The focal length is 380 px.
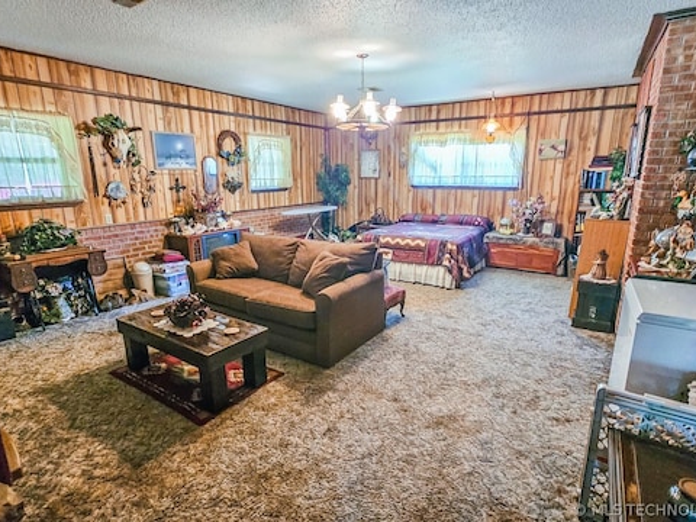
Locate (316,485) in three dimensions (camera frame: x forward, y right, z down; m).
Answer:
(1.83, -0.15, 1.09)

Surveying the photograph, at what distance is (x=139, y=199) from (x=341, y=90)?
10.2 feet

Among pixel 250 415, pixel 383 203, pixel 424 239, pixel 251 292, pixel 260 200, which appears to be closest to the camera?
pixel 250 415

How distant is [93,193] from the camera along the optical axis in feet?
13.8

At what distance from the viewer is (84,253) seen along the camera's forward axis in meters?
3.85

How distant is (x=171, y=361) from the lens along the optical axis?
9.82ft

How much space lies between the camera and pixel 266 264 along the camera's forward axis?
3755 mm

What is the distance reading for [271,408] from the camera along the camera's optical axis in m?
2.43

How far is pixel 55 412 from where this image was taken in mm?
2372

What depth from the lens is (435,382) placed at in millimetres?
2734

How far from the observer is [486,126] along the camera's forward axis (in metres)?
6.17

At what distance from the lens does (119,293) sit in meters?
4.32

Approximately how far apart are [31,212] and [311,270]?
2.98 metres

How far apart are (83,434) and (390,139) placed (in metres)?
6.53

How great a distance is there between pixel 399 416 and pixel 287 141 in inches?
219

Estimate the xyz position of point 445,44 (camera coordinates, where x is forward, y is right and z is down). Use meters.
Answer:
(3.49, 0.90, -2.00)

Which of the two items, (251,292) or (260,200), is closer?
(251,292)

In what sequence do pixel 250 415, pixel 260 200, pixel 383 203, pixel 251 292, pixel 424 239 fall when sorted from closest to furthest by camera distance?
1. pixel 250 415
2. pixel 251 292
3. pixel 424 239
4. pixel 260 200
5. pixel 383 203

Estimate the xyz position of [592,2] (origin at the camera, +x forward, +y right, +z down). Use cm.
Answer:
(262, 169, -179)

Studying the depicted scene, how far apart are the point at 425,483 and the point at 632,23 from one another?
3.71 meters

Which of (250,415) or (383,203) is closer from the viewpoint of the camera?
(250,415)

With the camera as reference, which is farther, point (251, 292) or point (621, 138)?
point (621, 138)

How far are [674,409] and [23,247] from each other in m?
4.91
